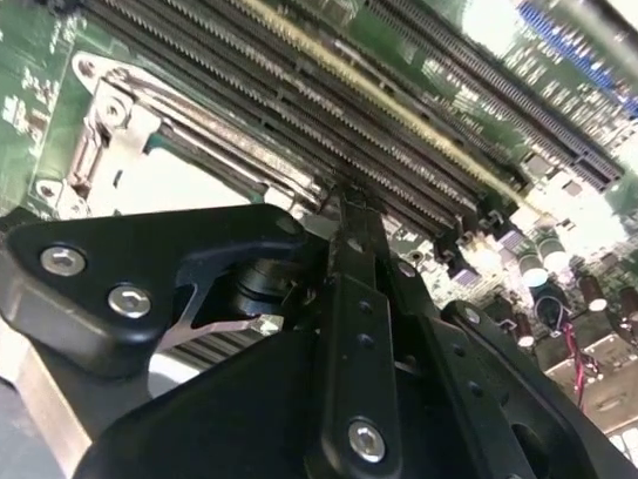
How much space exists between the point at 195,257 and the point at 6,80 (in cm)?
11.3

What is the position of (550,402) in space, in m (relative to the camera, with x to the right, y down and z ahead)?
(0.048, 0.033, 0.095)

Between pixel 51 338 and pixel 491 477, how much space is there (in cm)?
6.6

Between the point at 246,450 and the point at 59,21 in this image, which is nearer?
the point at 246,450

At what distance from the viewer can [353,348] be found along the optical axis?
79mm

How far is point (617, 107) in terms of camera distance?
0.427 feet

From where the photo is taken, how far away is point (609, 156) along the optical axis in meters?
0.132

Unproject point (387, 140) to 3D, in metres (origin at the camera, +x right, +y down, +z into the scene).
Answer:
(0.021, -0.030, 0.143)

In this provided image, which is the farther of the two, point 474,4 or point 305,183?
point 305,183

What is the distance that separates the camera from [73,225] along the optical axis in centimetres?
7.8

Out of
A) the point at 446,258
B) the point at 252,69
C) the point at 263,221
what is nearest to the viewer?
the point at 263,221

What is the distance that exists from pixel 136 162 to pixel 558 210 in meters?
0.140

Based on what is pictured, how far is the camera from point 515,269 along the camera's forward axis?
170mm

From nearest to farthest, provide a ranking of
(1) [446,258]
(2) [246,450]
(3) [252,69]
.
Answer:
(2) [246,450], (3) [252,69], (1) [446,258]

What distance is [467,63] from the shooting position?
4.72 inches

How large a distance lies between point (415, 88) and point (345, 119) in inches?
0.87

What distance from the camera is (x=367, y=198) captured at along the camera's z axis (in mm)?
151

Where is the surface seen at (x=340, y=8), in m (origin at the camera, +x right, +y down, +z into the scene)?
(0.006, -0.062, 0.124)

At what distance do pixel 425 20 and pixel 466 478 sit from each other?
0.101 metres

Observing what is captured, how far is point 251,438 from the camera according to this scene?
6.3 cm

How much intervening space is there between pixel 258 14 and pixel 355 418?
10.6cm

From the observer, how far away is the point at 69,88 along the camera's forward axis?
148mm
